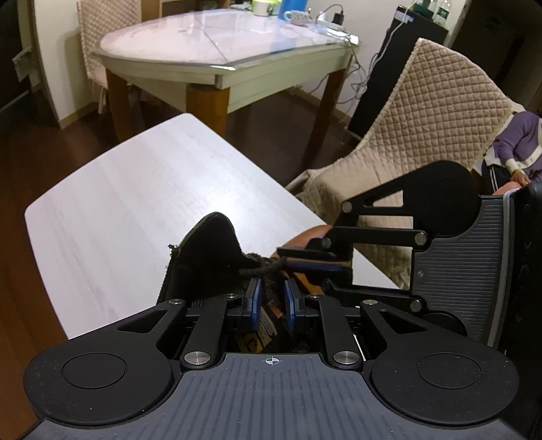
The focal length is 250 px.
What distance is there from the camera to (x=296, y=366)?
0.198 ft

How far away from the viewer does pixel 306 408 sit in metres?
0.05

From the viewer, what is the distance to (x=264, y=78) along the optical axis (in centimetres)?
67.3

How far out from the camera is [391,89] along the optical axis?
1.16 m

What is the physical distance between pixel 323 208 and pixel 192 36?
0.73 meters

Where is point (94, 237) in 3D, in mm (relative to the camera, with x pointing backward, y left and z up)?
(-314, 265, -24)

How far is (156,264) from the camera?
1.041ft

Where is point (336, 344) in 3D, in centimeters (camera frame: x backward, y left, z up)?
(-6.7, -1.9, -3.6)

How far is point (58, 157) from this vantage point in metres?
1.21

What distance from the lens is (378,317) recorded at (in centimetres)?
8.1

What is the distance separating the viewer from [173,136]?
45.8cm

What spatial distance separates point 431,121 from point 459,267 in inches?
35.59

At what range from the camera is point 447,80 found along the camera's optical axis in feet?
2.08

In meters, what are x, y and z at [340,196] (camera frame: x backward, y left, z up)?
(-0.791, -0.221, 0.080)

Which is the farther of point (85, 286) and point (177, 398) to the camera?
point (85, 286)

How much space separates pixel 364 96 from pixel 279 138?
2.040ft

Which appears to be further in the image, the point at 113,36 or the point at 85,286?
the point at 113,36

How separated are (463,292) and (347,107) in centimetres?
179.3

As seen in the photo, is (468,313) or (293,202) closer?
(468,313)

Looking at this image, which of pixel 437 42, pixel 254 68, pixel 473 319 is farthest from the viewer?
pixel 437 42

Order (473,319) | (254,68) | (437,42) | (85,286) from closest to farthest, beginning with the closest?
(473,319) < (85,286) < (254,68) < (437,42)

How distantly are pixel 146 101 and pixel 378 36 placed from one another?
168.1 centimetres

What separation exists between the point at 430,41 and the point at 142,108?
1.80 m
